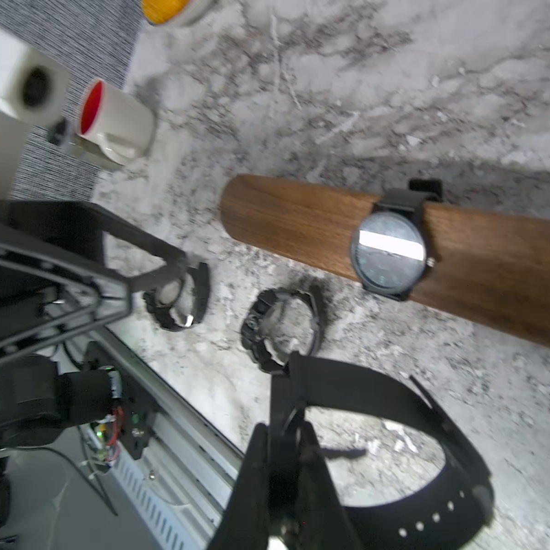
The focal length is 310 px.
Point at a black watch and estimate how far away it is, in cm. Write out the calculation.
Location: (391, 260)
Opposite edges: (387, 296), (399, 188)
Size in the image = √((399 - 387)² + (296 - 188)²) = 109 px
Physical size ≈ 5.6 cm
Distance = focal length × physical size / size in the image = 310 × 5.6 / 109 = 15.9 cm
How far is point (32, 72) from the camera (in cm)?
14.0
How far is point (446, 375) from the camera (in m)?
0.216
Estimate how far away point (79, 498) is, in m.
0.459
